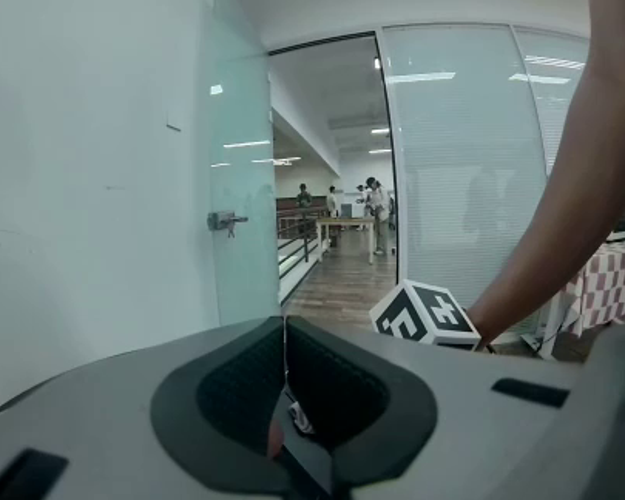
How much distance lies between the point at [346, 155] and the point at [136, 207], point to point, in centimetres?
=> 197.3 cm
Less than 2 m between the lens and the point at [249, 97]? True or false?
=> true
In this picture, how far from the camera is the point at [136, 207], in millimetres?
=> 660 mm
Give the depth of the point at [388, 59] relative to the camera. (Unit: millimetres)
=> 1250 mm
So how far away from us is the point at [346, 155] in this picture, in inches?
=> 86.1 in
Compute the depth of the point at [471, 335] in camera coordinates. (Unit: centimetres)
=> 19.3 cm
